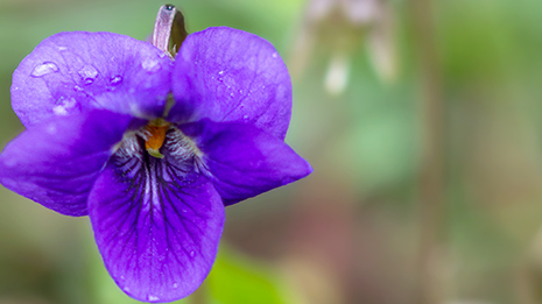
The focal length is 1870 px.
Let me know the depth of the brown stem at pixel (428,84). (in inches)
7.1 inches
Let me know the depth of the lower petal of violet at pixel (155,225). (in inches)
5.0 inches
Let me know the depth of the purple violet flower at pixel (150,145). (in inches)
5.1 inches
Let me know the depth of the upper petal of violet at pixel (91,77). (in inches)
4.8 inches
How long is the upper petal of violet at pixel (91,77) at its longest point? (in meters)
0.010 meters
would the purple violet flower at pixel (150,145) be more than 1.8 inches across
nope
